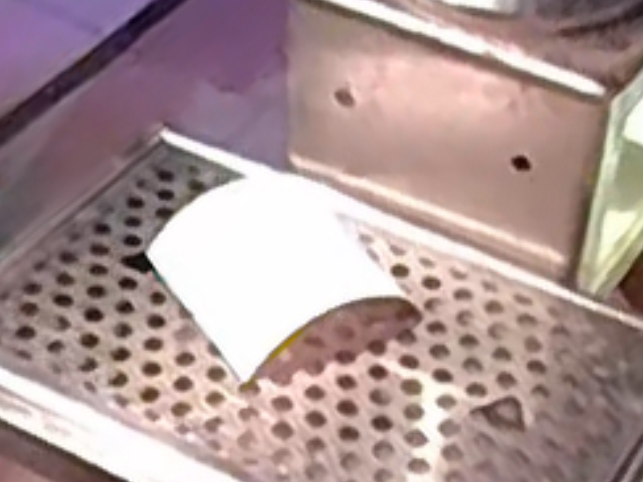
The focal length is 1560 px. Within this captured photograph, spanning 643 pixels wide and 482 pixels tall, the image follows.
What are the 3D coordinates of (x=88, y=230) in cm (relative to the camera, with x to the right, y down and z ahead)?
(-8.9, -0.4, 60.5)

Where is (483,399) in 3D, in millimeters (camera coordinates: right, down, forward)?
(57, 55, 542)

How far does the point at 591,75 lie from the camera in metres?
0.550

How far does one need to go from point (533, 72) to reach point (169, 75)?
57.91 inches

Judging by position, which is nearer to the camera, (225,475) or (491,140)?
(225,475)

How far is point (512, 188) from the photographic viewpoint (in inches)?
22.89

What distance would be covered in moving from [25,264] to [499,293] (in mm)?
177

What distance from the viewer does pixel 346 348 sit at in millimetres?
562

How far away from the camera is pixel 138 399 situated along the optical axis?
0.537 meters

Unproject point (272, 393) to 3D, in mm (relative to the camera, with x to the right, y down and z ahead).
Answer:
(-17, 53, 541)

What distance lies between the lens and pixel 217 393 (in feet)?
1.782

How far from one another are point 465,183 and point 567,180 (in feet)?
0.145

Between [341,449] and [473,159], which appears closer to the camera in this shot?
[341,449]

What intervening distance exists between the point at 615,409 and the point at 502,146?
105 mm

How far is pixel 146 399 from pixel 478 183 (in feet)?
0.496

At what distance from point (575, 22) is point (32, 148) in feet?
5.219

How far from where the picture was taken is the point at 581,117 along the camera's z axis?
1.790 feet

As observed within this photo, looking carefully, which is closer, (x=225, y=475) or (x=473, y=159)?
(x=225, y=475)

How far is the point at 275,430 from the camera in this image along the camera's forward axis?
20.83 inches

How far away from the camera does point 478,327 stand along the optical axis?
0.571 metres

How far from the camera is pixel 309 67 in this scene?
1.972 feet
